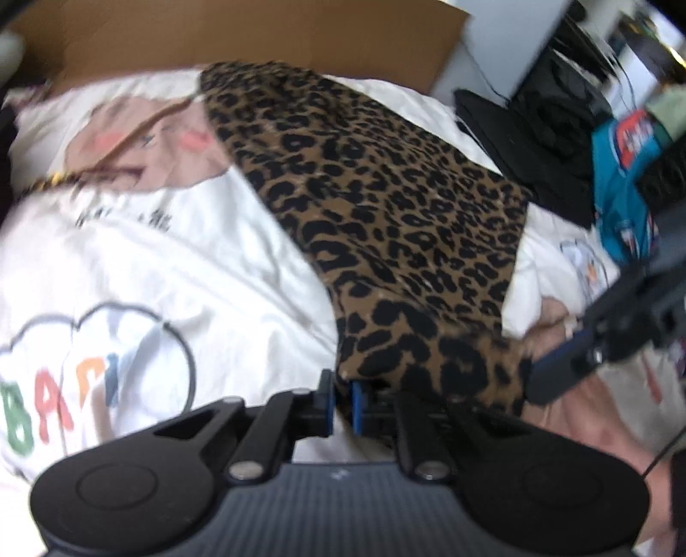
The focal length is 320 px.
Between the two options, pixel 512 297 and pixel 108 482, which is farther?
pixel 512 297

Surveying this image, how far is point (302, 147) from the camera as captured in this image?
0.228m

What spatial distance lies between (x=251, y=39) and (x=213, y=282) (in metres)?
0.356

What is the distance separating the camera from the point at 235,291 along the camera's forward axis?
16.4cm

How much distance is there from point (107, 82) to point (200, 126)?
7.82 inches

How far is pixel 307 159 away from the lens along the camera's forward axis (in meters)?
0.225

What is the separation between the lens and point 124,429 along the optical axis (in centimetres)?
11.4

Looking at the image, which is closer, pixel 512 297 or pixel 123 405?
pixel 123 405

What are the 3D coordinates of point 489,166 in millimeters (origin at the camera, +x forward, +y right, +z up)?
(335, 182, 160)

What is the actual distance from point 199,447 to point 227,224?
160 mm

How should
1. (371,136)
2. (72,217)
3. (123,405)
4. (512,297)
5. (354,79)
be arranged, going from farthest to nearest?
(354,79) → (371,136) → (512,297) → (72,217) → (123,405)

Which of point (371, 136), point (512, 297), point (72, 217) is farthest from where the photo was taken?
point (371, 136)

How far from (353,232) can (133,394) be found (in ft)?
0.508

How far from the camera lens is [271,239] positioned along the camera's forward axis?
0.199 m

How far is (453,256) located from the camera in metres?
0.235

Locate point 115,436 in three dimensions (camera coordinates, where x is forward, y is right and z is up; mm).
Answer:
(108, -102, -63)

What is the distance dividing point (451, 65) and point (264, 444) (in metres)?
0.558

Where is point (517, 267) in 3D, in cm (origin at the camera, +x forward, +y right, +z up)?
(24.0, 14.9, 2.6)

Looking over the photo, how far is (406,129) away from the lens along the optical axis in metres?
0.311

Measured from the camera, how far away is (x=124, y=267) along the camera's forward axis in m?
0.154

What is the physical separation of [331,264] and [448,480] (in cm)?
13.2

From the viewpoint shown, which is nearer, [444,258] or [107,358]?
[107,358]

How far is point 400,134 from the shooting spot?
1.007 feet
